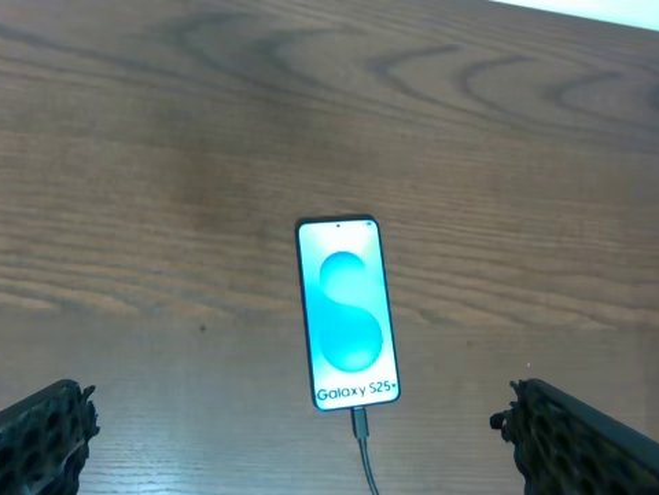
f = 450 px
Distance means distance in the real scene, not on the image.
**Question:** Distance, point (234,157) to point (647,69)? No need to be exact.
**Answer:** About 49 centimeters.

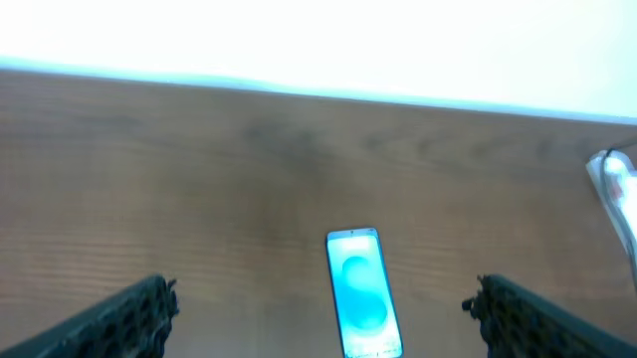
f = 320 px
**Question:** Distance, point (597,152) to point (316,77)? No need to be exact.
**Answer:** About 56 centimeters.

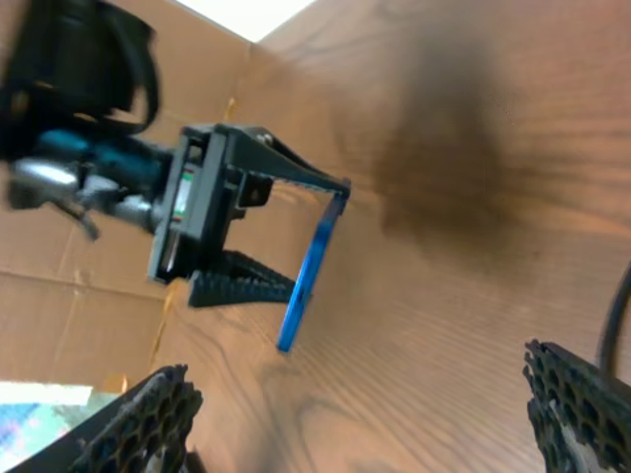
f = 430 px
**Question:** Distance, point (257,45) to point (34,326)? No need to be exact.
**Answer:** About 71 centimeters.

